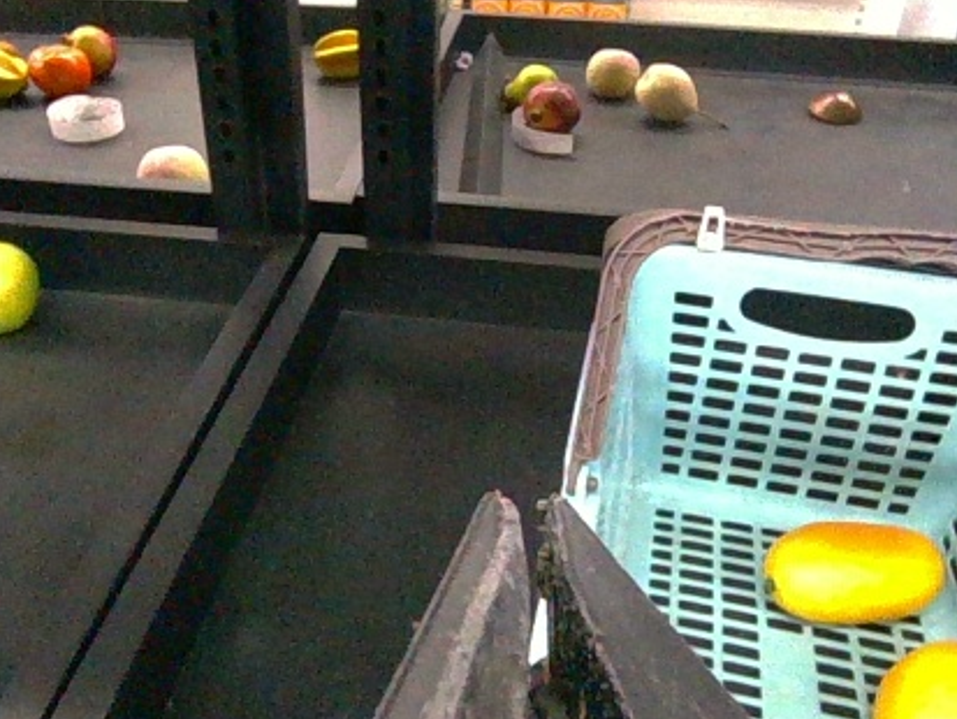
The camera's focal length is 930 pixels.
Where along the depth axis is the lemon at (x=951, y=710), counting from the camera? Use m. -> 0.47 metres
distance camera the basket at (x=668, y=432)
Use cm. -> 66 centimetres
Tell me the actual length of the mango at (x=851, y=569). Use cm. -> 11 centimetres
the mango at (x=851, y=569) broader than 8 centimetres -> No
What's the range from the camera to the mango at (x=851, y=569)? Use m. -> 0.56 metres
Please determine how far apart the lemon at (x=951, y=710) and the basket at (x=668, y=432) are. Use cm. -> 25 centimetres
